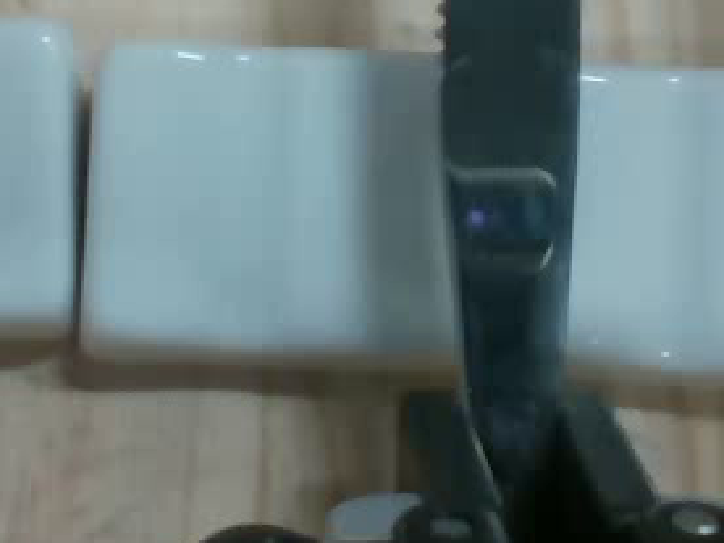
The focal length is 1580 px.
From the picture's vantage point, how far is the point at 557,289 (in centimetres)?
17.5

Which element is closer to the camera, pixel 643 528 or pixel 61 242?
pixel 643 528

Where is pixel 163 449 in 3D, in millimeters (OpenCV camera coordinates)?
(-30, 27, 237)

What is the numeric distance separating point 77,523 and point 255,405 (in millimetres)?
32

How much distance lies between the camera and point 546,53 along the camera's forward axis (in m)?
0.174

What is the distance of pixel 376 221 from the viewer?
0.744 feet

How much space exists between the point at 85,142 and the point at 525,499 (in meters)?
0.094

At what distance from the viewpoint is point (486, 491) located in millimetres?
152

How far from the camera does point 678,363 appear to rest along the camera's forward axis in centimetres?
23.2

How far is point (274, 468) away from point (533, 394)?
0.241ft

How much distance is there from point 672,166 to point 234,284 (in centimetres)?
6.5

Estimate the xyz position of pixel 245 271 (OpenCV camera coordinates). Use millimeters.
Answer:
(-17, 0, 226)

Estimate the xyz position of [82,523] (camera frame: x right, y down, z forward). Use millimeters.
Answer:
(-41, 37, 234)

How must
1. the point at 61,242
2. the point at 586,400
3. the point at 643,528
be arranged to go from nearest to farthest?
the point at 643,528 < the point at 586,400 < the point at 61,242

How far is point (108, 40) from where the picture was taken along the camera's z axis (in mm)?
249

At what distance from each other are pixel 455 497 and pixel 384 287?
7.9 cm

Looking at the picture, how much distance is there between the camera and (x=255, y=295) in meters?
0.226

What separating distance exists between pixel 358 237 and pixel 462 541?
0.096m

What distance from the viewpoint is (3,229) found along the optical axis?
224 millimetres

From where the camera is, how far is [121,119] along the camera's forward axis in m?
0.225

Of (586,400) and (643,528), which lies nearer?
(643,528)

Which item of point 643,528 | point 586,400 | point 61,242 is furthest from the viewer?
point 61,242
